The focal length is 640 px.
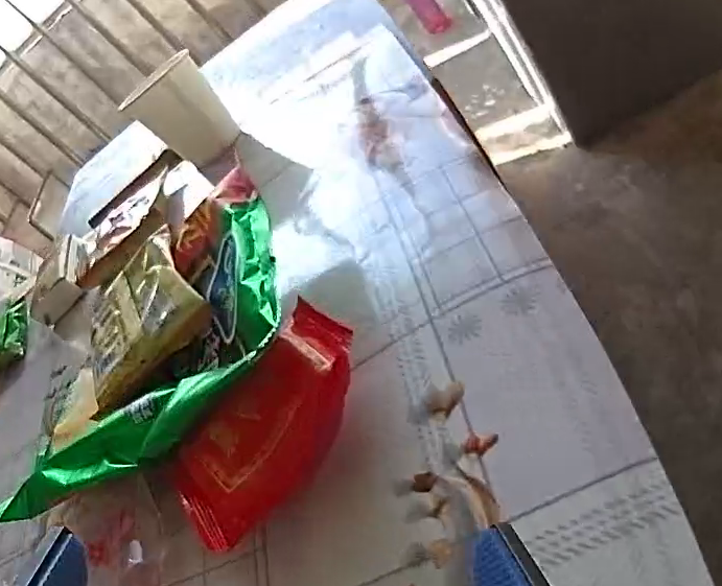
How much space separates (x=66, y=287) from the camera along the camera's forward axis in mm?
510

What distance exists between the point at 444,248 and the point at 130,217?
12.19 inches

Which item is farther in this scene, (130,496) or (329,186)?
(329,186)

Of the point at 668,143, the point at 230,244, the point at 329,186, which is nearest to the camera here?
the point at 230,244

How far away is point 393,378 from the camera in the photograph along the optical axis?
0.27m

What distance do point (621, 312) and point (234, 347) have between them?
24.37 inches

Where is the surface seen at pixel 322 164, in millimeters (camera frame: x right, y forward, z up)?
(-24, 413, 84)

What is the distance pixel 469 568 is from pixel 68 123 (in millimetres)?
2437

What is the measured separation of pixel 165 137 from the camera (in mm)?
508

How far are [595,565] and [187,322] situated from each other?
23.3 cm

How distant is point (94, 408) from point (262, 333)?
149 millimetres

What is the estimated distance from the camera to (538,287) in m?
0.26

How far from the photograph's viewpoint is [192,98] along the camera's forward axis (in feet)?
1.61

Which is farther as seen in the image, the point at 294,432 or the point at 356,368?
the point at 356,368

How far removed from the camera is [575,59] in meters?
0.87

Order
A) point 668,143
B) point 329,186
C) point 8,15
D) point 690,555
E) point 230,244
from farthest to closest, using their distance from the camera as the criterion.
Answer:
1. point 8,15
2. point 668,143
3. point 329,186
4. point 230,244
5. point 690,555

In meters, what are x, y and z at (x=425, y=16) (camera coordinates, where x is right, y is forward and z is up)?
(0.174, 1.496, 0.688)

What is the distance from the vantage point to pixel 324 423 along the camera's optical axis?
246mm

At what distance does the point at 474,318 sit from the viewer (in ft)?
0.86

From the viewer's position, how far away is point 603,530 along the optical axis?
181 millimetres

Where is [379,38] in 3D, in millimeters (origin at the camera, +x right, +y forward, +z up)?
(19, 493, 206)

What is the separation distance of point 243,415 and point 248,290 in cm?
5.5

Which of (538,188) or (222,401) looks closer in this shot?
(222,401)
